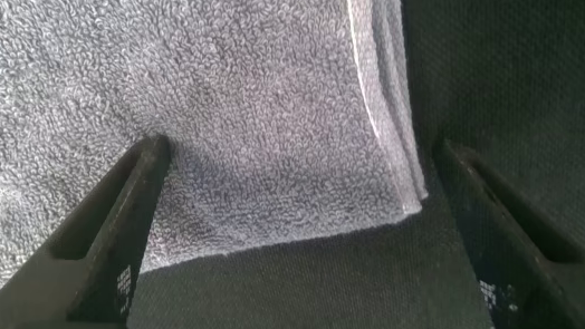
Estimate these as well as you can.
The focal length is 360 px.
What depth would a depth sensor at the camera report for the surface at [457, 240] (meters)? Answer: 0.143m.
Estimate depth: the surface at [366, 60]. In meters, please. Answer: Roughly 0.111m.
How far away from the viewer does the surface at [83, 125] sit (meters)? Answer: It's about 0.120m away.
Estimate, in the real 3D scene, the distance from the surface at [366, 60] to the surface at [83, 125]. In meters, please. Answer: Estimated: 0.096m.
